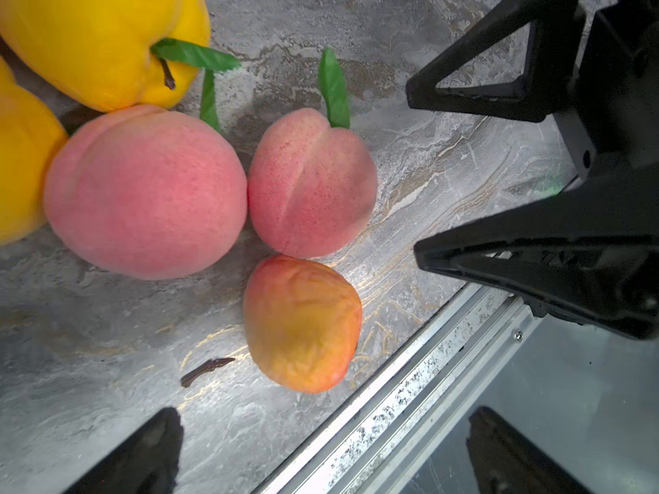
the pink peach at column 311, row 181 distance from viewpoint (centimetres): 14.5
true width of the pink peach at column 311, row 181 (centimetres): 6.5
